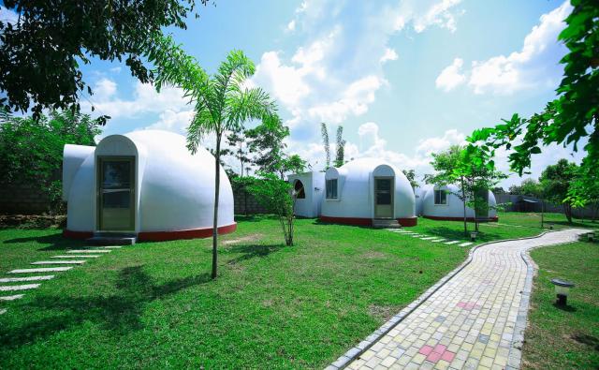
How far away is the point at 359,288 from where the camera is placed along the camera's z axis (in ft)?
18.7

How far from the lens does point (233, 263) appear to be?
743cm

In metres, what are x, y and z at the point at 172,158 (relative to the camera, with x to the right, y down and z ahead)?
(-5.22, -1.08, 11.16)

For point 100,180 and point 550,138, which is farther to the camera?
point 100,180

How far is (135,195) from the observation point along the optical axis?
33.3 ft

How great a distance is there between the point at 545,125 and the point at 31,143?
2094 cm

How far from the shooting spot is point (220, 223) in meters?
12.4

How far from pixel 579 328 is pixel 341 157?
127 ft

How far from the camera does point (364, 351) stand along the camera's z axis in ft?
11.5

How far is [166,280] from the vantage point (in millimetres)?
5938

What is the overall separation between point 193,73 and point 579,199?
8299mm

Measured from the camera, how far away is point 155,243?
32.9ft

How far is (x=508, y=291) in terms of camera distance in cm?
598

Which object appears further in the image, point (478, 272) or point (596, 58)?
point (478, 272)

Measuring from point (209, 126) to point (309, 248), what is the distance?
17.4 ft

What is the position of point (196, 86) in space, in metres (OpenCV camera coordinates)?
(-2.39, -2.27, 6.27)

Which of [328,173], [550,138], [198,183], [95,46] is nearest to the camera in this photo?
[550,138]

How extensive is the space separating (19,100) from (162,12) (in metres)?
2.87

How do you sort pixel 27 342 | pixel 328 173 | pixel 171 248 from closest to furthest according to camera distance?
pixel 27 342, pixel 171 248, pixel 328 173

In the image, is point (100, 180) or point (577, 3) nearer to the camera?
point (577, 3)

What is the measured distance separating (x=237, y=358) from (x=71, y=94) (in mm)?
4688

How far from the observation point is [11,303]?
15.3 feet

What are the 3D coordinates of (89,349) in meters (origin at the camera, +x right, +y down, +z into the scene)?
(-2.61, 2.04, 3.36)
